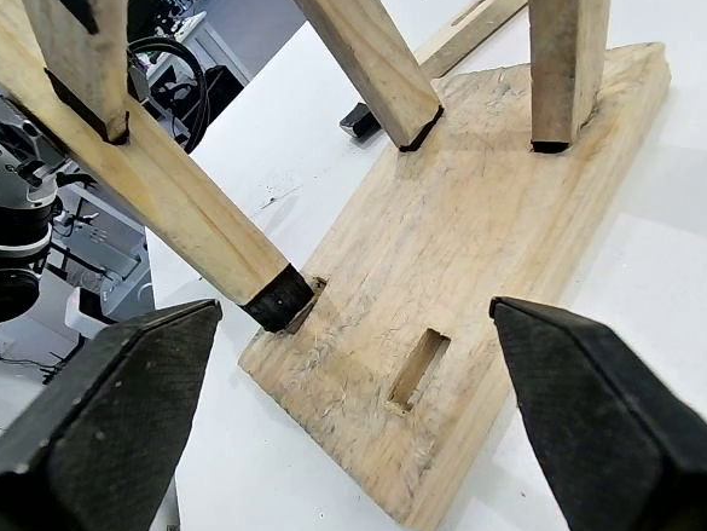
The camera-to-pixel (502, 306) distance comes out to 9.3 centimetres.
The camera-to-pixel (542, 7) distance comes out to 14.0 centimetres.
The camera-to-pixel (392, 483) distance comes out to 12.9 centimetres.
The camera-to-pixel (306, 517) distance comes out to 16.5 centimetres.
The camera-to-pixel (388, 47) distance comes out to 21.4 centimetres.
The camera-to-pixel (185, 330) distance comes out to 8.3 centimetres.
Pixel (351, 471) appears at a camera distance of 14.1 centimetres.
